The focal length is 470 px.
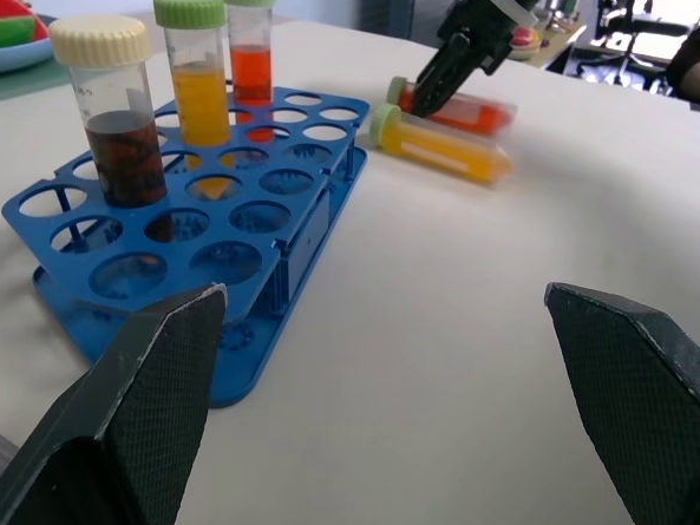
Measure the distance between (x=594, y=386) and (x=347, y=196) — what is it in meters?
0.241

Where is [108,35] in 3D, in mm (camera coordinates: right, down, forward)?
(-87, -82, 163)

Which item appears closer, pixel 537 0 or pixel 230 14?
pixel 230 14

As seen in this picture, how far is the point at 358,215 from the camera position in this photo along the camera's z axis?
0.300 metres

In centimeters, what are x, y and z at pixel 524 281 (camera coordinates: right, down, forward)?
(9.6, 1.0, 25.7)

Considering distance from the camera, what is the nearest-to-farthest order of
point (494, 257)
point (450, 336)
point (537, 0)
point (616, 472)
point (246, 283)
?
point (616, 472), point (246, 283), point (450, 336), point (494, 257), point (537, 0)

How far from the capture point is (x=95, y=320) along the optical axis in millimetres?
207

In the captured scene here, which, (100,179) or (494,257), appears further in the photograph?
(494,257)

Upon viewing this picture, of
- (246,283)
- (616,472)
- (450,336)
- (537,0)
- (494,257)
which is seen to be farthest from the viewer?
(537,0)

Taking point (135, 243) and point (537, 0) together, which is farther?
point (537, 0)

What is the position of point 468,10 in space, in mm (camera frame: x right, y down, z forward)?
(92, -197, 357)

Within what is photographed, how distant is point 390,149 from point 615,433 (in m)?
0.319

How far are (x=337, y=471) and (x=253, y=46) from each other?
26.0 cm

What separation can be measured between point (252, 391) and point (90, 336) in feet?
0.251

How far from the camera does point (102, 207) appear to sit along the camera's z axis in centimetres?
20.7

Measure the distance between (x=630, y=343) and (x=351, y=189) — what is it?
258 millimetres

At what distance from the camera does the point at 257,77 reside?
0.311m

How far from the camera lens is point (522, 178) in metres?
0.358

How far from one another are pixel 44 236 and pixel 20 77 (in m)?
0.378

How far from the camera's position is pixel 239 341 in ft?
0.673

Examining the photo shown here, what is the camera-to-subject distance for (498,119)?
39.7 cm

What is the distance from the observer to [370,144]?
38.3 centimetres

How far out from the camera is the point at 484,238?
0.288 meters
